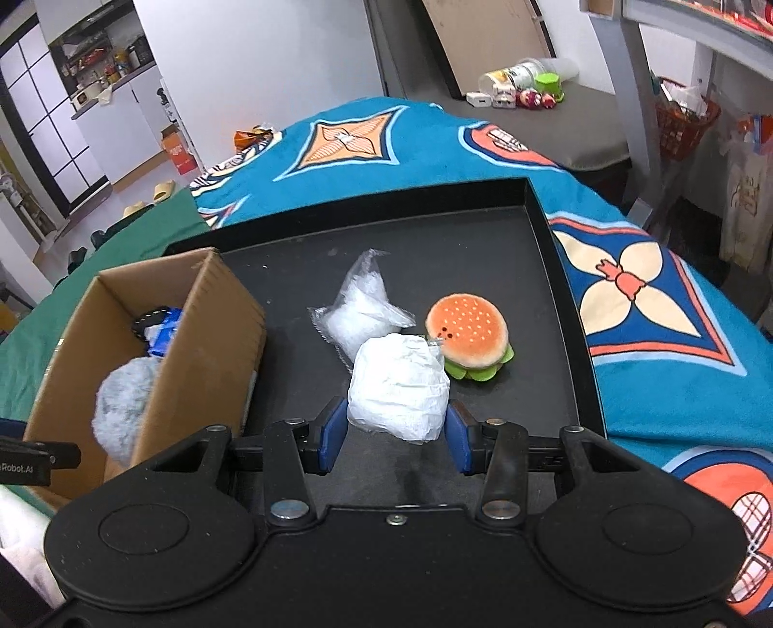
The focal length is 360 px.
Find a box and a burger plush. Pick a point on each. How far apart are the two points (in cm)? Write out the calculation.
Box: pixel (203, 338), depth: about 19.6 cm
Burger plush: pixel (469, 336), depth: about 21.8 cm
Offset in the image plane: about 16.1 cm
Depth offset = 21.8 - 19.6 = 2.2 cm
Straight-line distance = sqrt(offset in the image plane^2 + depth offset^2) = sqrt(16.1^2 + 2.2^2) = 16.2 cm
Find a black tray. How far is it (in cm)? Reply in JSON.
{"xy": [557, 271], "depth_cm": 24.5}
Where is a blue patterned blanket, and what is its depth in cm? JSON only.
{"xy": [667, 309], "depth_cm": 23.0}
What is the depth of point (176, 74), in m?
1.013
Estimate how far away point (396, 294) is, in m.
0.286
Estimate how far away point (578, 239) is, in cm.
28.5
